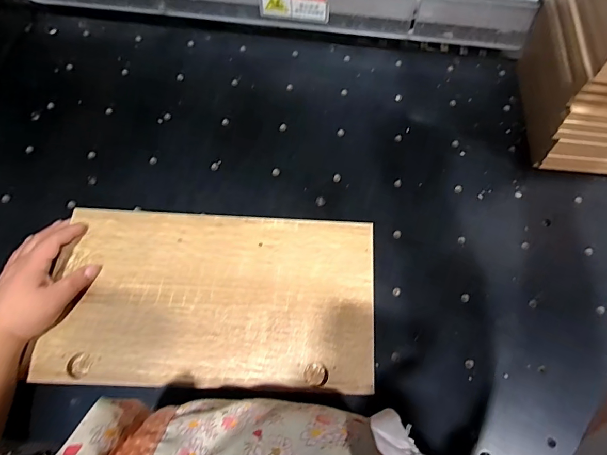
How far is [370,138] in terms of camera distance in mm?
572

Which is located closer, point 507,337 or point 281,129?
point 507,337

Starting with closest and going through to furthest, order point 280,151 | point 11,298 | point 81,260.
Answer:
point 11,298 < point 81,260 < point 280,151

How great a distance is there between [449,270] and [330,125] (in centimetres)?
26.3

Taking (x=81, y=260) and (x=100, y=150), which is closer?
(x=81, y=260)

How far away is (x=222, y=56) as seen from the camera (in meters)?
0.65

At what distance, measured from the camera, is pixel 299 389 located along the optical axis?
0.43 meters

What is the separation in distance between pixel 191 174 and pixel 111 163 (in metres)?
0.11

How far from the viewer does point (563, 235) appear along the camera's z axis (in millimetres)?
501

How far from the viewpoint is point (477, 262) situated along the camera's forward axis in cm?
49.0

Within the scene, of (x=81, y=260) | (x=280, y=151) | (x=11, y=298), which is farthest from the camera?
(x=280, y=151)

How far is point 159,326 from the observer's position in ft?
1.50

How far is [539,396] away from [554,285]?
135 mm

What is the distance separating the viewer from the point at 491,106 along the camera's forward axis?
59.1 cm

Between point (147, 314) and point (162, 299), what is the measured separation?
0.02 metres

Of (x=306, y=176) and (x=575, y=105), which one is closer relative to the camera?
(x=575, y=105)

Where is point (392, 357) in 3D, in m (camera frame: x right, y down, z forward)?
(0.100, 0.146, 0.447)

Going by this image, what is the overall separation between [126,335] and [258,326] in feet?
0.46

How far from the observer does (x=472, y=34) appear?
0.58m

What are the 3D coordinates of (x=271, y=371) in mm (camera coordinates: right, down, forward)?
(-33, 153, 433)

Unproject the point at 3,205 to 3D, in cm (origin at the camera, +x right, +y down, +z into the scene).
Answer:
(-38.2, -2.9, 54.7)

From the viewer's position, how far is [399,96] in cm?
60.5

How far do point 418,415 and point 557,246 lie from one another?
27.9cm
